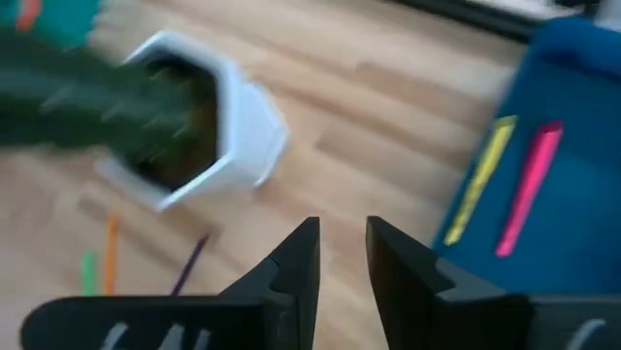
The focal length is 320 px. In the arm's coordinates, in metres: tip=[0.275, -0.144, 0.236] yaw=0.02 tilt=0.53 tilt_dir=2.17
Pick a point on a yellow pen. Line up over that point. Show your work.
Yellow pen: at (506, 122)
Going straight down, the gripper lands at: (395, 208)
Gap right in the image ≈ 0.110 m
Gap up in the image ≈ 0.086 m
Image right, in the arm's axes = (cos(yaw), sin(yaw)) = (cos(0.02), sin(0.02)) = (1.000, 0.020)
Image up, in the arm's axes = (-sin(yaw), cos(yaw)) = (-0.020, 1.000)
Move = gap right × image right + gap up × image up = 0.110 × (1.000, 0.020) + 0.086 × (-0.020, 1.000) = (0.108, 0.088) m
Goal = tip + move = (0.275, -0.144) + (0.108, 0.088) = (0.383, -0.056) m
Length of the move = √(0.108² + 0.088²) = 0.139 m
Lined up before moving (within 0.02 m)? 0.139 ≥ 0.02, so no
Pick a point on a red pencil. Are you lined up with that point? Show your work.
Red pencil: at (550, 132)
Going straight down, the gripper lands at: (395, 208)
Gap right in the image ≈ 0.147 m
Gap up in the image ≈ 0.073 m
Image right, in the arm's axes = (cos(yaw), sin(yaw)) = (cos(0.02), sin(0.02)) = (1.000, 0.020)
Image up, in the arm's axes = (-sin(yaw), cos(yaw)) = (-0.020, 1.000)
Move = gap right × image right + gap up × image up = 0.147 × (1.000, 0.020) + 0.073 × (-0.020, 1.000) = (0.146, 0.076) m
Goal = tip + move = (0.275, -0.144) + (0.146, 0.076) = (0.421, -0.068) m
Length of the move = √(0.146² + 0.076²) = 0.165 m
Lined up (within 0.02 m)? 0.165 ≥ 0.02, so no
